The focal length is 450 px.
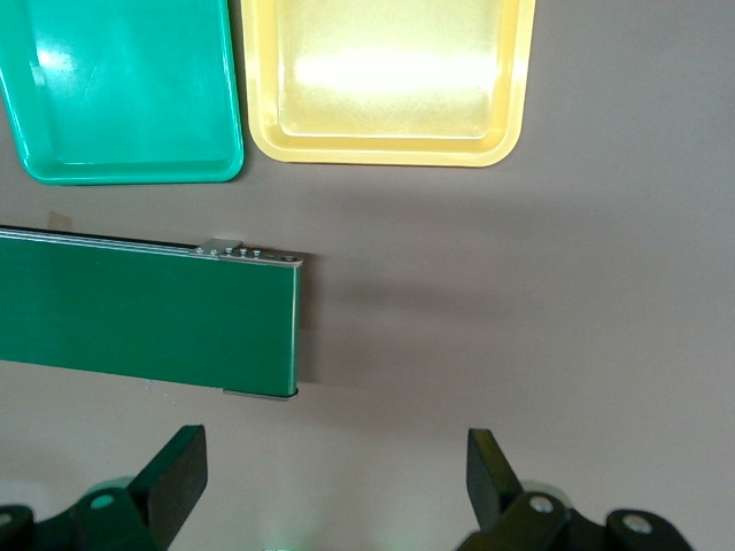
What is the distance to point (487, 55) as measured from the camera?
1.387ft

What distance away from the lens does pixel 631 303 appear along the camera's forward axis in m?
0.49

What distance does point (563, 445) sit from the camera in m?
0.55

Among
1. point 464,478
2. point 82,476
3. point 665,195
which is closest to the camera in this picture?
point 665,195

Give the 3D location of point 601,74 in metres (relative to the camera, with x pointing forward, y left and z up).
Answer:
(0.419, -0.220, 0.194)

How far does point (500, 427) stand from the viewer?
0.55 meters

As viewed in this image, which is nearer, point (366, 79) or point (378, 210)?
point (366, 79)

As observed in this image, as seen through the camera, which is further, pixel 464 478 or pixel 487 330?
pixel 464 478

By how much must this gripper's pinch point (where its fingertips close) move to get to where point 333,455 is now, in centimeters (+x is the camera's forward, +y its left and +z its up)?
(42.5, 3.8, -17.7)

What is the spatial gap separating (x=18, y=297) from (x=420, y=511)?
1.821 ft

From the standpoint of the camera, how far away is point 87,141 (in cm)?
48.9

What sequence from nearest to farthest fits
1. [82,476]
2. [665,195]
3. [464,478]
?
[665,195] < [464,478] < [82,476]

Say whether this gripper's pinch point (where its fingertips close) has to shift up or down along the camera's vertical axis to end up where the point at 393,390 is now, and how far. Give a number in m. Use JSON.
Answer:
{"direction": "down", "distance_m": 0.080}

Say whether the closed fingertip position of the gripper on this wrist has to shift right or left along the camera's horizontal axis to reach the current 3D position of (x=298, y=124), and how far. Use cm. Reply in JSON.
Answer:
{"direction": "left", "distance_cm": 6.4}

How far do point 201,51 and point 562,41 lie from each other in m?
0.35

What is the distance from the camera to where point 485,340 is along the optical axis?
0.52 m

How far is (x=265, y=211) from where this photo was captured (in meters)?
0.49

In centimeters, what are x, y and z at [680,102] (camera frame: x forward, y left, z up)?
(42.0, -29.6, 16.7)

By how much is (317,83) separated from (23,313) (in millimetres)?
406

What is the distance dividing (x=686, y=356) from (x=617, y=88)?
0.31 meters

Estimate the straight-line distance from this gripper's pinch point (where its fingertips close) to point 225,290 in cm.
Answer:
32.5

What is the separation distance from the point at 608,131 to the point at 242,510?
2.193 ft

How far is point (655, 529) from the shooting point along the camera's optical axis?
0.09 m

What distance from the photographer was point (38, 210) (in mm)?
523

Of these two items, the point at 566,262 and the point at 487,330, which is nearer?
the point at 566,262

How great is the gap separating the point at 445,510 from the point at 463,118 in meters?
0.50

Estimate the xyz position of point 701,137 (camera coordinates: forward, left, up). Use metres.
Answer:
(0.428, -0.322, 0.137)
